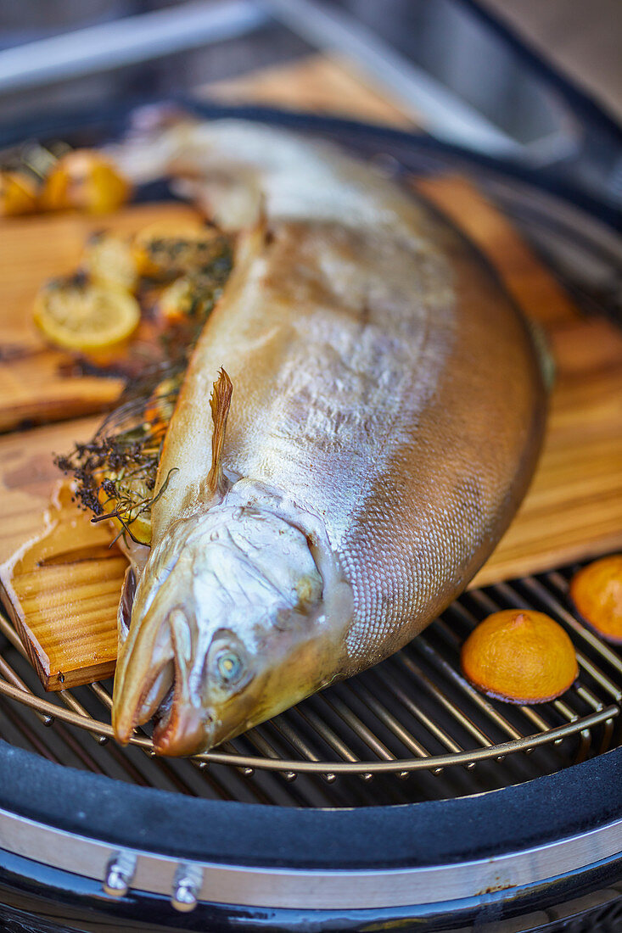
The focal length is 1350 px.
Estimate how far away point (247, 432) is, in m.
0.66
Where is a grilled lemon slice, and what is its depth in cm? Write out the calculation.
Location: (85, 314)
Opposite edges: (35, 308), (138, 320)
Size in pixels = sqrt((138 - 35)^2 + (320 - 308)^2) = 104 px
Physical size: about 6.6 cm
Depth = focal length * physical size / size in pixels = 1350 * 6.6 / 104 = 85.7 cm
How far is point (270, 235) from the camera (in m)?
0.83
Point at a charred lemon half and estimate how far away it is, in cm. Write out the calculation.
Location: (519, 656)
Opposite edges: (462, 650), (577, 666)
Size in pixels = sqrt((577 - 462)^2 + (666 - 650)^2) = 116 px
Physical size: about 5.8 cm
Depth = focal length * physical size / size in pixels = 1350 * 5.8 / 116 = 67.5 cm
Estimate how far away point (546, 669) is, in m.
0.67
